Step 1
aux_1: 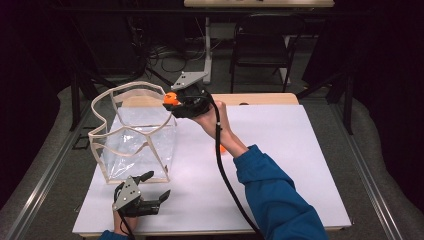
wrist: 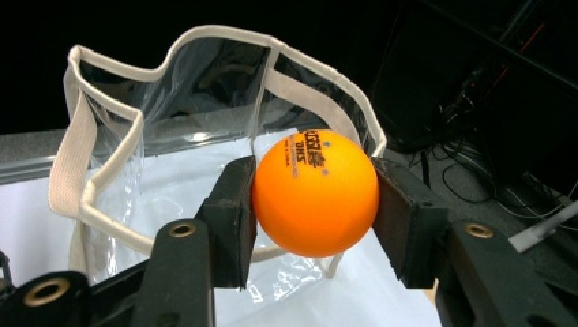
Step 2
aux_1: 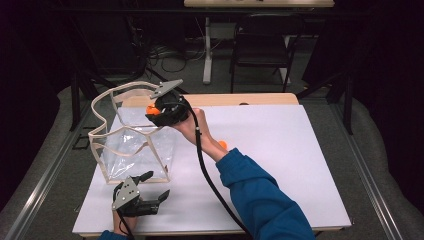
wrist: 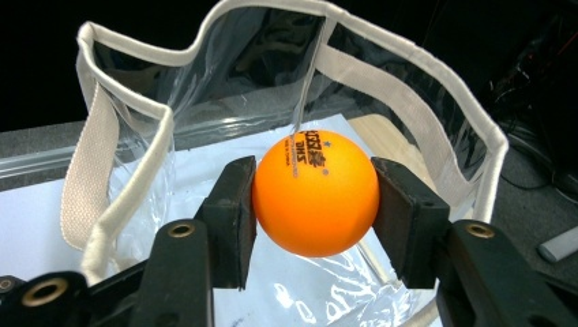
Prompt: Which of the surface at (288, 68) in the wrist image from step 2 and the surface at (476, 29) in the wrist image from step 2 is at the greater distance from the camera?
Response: the surface at (476, 29) in the wrist image from step 2

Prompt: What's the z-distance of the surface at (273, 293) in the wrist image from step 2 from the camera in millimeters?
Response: approximately 291 mm

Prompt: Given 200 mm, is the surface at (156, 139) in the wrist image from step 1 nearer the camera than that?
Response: no

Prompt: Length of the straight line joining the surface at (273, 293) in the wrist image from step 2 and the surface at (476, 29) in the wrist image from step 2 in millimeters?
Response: approximately 1358 mm

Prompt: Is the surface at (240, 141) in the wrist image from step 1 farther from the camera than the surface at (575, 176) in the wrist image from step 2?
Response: no

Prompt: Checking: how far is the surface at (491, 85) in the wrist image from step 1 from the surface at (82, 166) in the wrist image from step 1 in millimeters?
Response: approximately 1950 mm

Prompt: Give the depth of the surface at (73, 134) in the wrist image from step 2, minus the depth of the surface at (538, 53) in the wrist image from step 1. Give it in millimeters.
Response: -241 mm

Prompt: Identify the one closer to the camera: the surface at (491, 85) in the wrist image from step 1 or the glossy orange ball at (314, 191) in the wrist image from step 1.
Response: the glossy orange ball at (314, 191) in the wrist image from step 1

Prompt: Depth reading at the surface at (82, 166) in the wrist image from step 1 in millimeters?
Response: approximately 234 mm

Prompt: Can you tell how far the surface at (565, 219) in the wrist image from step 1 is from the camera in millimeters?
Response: approximately 1253 mm

